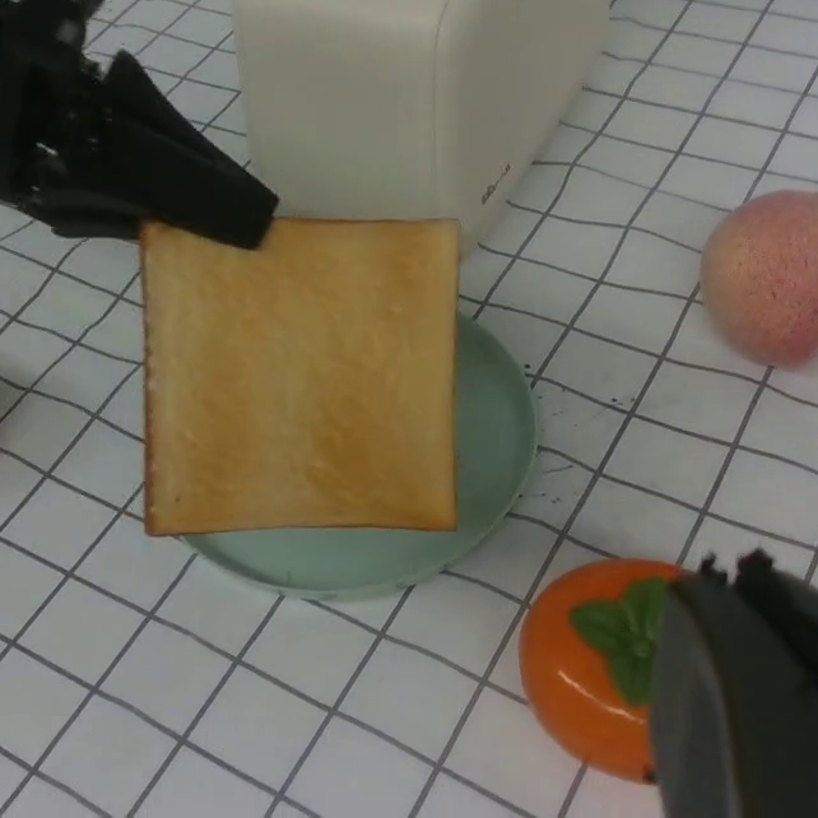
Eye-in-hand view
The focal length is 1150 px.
Counting items across the picture from one side, which side, right or left, should you count from for the peach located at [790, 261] to be counted before the toast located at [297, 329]?
Answer:
right
To push the peach off the nearer of the photo's left and right edges, which side of it do I poke, left or right?
Answer:
left
